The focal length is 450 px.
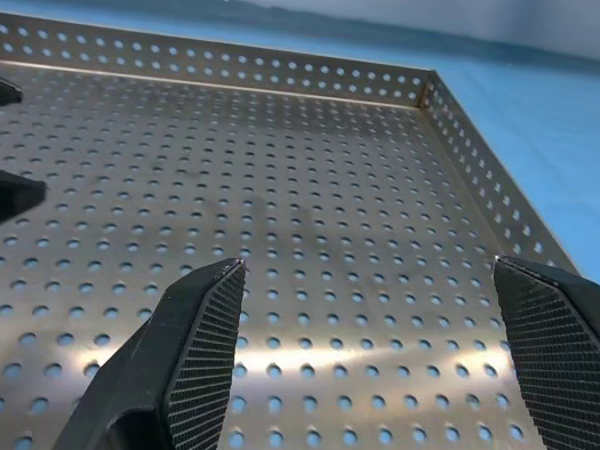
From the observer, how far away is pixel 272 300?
0.242 metres

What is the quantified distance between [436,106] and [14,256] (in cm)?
36.5

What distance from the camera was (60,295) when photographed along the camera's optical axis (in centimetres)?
22.4

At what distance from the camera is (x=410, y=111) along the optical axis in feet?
1.504

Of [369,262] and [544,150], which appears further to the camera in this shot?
[544,150]

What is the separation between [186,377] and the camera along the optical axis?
0.067 meters

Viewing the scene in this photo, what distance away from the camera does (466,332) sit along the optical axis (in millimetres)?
243

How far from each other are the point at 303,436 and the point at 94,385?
0.468ft

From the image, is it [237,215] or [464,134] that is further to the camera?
[464,134]

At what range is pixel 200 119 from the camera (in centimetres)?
38.7

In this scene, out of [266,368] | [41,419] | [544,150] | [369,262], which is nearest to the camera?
[41,419]

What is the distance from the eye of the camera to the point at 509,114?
508 mm

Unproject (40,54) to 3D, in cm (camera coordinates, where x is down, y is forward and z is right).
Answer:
(-15.2, 40.8, -23.1)

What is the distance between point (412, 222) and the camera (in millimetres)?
316

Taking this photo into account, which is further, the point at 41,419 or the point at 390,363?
the point at 390,363

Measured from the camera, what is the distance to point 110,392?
6.2 centimetres

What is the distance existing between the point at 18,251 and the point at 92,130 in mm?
138

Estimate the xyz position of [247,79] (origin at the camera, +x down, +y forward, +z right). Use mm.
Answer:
(-142, 440, -51)

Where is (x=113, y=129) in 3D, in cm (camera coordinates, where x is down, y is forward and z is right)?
(-7.4, 35.5, -14.4)

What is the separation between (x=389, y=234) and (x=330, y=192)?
5.6 cm

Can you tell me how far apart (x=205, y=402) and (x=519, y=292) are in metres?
0.066

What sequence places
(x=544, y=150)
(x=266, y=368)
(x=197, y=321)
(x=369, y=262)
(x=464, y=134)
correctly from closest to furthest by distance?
(x=197, y=321) → (x=266, y=368) → (x=369, y=262) → (x=464, y=134) → (x=544, y=150)

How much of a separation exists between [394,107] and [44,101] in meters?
0.318
